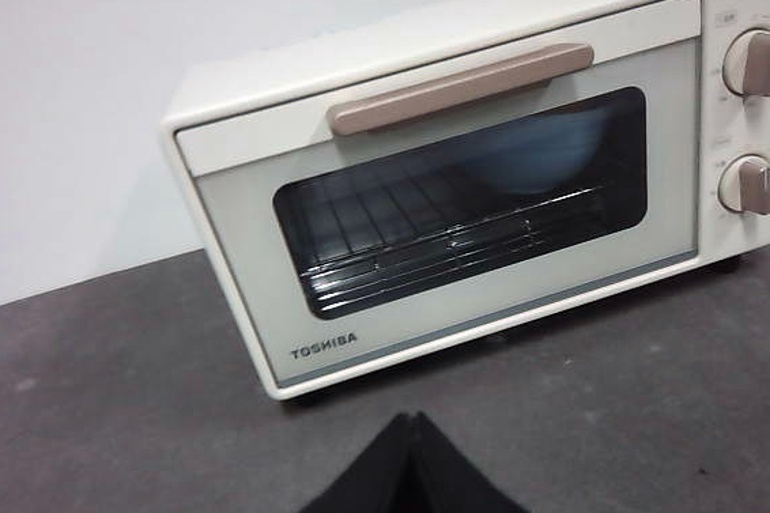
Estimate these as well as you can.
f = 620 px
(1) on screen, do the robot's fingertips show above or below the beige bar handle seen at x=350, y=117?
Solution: below
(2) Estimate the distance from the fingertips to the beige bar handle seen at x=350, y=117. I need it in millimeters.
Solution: 222 mm
